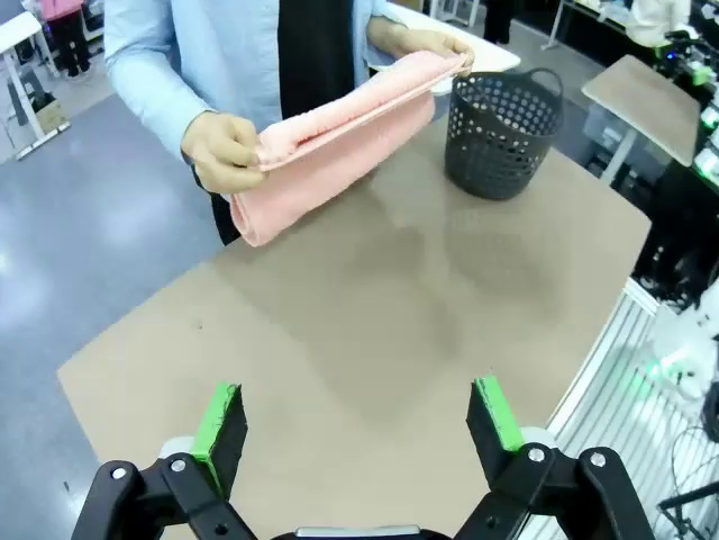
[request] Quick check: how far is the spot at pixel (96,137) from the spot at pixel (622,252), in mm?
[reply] 2914mm
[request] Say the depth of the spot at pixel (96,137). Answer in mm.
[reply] 2240mm
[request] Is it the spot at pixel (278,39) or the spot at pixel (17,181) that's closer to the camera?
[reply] the spot at pixel (278,39)
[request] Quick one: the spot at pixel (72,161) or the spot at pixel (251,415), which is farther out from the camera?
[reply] the spot at pixel (72,161)
